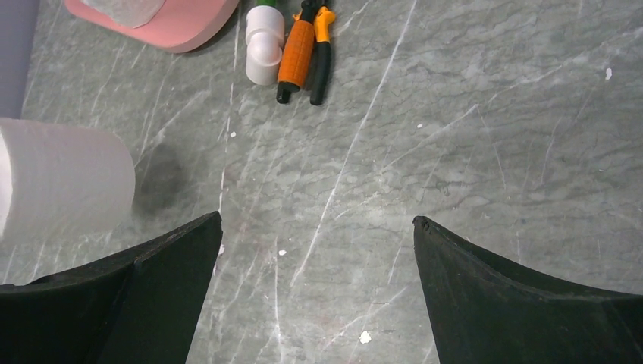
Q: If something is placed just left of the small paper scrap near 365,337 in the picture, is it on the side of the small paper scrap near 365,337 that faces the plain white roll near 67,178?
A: Yes
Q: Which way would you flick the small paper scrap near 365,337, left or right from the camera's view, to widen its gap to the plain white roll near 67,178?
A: Right
